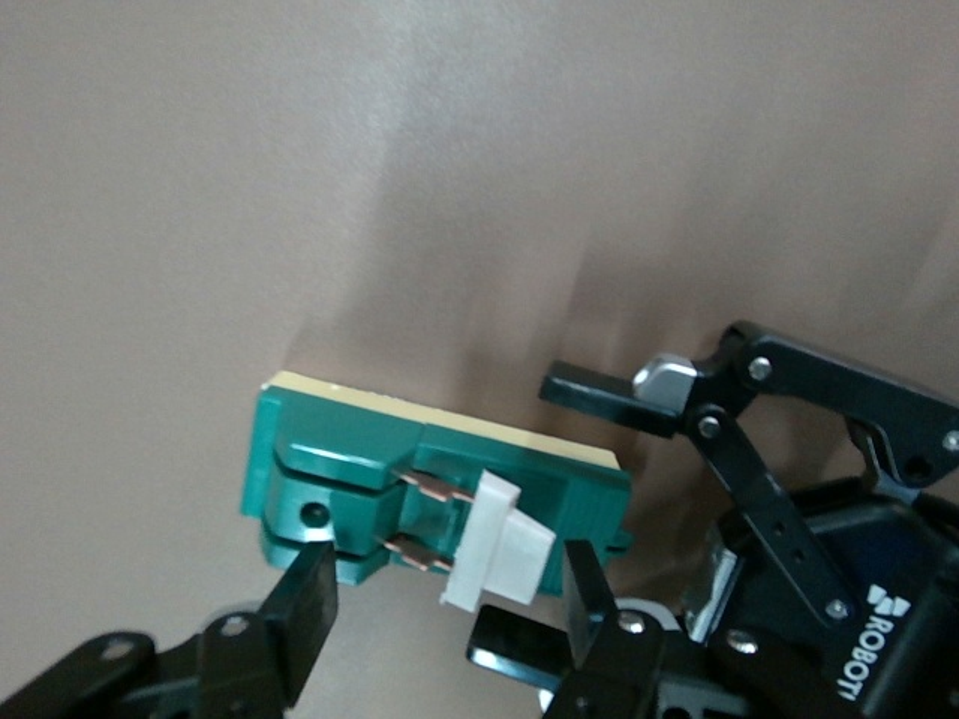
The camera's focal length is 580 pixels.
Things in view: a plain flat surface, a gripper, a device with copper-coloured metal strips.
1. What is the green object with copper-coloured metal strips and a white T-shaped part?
It is an electrical knife switch.
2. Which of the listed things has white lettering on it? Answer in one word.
Gripper
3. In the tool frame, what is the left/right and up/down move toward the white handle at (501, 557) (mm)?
16 millimetres right, 6 millimetres up
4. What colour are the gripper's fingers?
The gripper's fingers are black.
